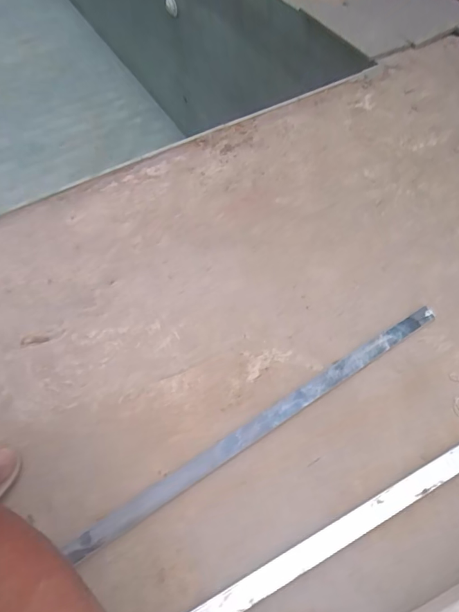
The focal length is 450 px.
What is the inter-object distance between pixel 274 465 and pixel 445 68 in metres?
1.06

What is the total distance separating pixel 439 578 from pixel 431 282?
0.43 metres

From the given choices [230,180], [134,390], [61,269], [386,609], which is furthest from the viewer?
[230,180]

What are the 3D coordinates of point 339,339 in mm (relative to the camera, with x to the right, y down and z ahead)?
(174, 53, 698)

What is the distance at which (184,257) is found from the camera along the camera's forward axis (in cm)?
78.8

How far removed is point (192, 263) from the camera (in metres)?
0.78

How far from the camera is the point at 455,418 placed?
62.3 centimetres

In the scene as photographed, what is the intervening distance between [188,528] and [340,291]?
0.42 m

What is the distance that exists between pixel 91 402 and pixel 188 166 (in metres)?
0.52

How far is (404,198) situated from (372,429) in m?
0.47

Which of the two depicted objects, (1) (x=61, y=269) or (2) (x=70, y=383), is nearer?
(2) (x=70, y=383)

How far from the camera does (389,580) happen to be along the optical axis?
1.730ft

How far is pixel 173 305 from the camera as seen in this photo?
2.420 feet

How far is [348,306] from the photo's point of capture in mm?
725

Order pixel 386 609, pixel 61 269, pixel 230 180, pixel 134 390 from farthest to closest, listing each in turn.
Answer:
pixel 230 180, pixel 61 269, pixel 134 390, pixel 386 609

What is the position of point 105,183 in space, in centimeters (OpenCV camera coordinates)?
(-24.5, -24.5, 90.6)

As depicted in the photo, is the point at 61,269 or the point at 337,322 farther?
the point at 61,269

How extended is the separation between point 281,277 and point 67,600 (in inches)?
21.22

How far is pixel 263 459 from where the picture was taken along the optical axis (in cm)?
60.4

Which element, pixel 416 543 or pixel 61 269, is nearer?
pixel 416 543

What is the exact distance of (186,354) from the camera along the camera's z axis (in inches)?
27.48

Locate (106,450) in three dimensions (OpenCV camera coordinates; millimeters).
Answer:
(-167, 196, 632)

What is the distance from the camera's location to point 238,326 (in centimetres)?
72.0
